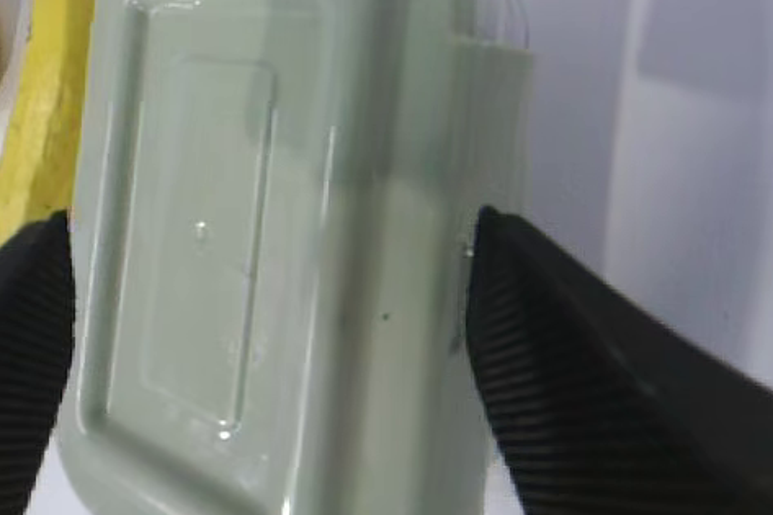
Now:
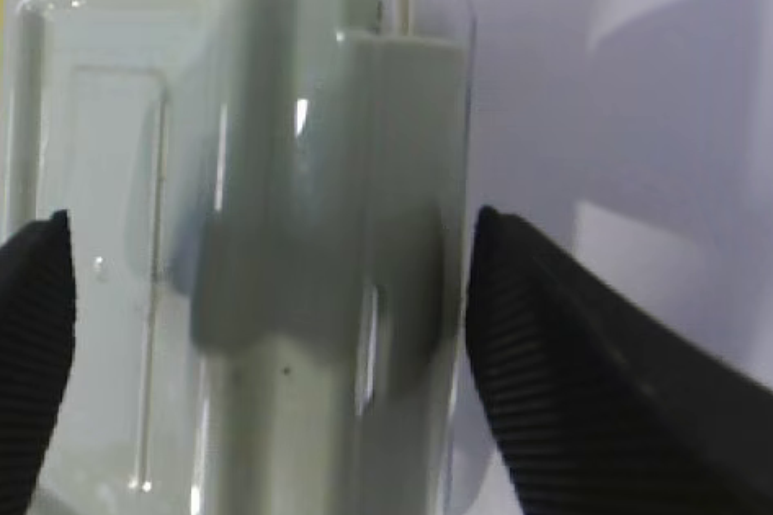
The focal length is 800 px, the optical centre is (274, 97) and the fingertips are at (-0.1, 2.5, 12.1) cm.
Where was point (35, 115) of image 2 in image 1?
[134, 98]
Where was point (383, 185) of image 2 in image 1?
[475, 165]
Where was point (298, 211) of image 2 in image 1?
[403, 184]
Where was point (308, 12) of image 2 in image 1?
[419, 20]
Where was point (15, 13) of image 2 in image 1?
[122, 7]
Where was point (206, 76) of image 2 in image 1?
[320, 69]
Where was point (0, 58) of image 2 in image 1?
[77, 48]
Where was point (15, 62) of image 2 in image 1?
[120, 51]
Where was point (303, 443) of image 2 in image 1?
[398, 376]
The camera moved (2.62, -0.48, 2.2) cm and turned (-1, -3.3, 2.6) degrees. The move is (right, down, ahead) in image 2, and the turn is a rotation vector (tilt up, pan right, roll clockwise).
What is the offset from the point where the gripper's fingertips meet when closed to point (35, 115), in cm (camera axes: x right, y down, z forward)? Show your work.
Match in image 1: (134, 98)
Lens distortion: small
With the camera's turn undone = (134, 98) rotated by (1, 3.3, -2.6) degrees = (181, 89)
Parallax in x = 181 - 35 = 146 px
Pixels from centre = 181 - 274 = -93 px
Depth = (focal length * move right - pixels from centre * move ahead) / parallax = (800 * 2.62 - (-93) * 2.2) / 146 = (2096 - (-204.6)) / 146 = 2300.6 / 146 = 15.8 cm
Right of the camera = (x - centre x) * depth / focal length = (35 - 274) * 15.8 / 800 = -4.7 cm
Down from the camera = (y - centre y) * depth / focal length = (115 - 97) * 15.8 / 800 = 0.4 cm
From the fingertips = (right, down, depth) - fingertips = (-4.7, 0.4, 15.8) - (-0.1, 2.5, 12.1) = (-4.6, -2.1, 3.7) cm
If I closed now, would that point be between the fingertips? no
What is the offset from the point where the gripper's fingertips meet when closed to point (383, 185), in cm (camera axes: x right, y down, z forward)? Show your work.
Match in image 1: (475, 165)
Lens distortion: small
With the camera's turn undone = (475, 165) rotated by (1, 3.3, -2.6) degrees = (527, 142)
Parallax in x = 527 - 383 = 144 px
Pixels from centre = 527 - 274 = 253 px
Depth = (focal length * move right - pixels from centre * move ahead) / parallax = (800 * 2.62 - 253 * 2.2) / 144 = (2096 - 556.6) / 144 = 1539.4 / 144 = 10.7 cm
Right of the camera = (x - centre x) * depth / focal length = (383 - 274) * 10.7 / 800 = 1.5 cm
Down from the camera = (y - centre y) * depth / focal length = (185 - 97) * 10.7 / 800 = 1.2 cm
From the fingertips = (right, down, depth) - fingertips = (1.5, 1.2, 10.7) - (-0.1, 2.5, 12.1) = (1.6, -1.3, -1.4) cm
If I closed now, would that point be between the fingertips? no
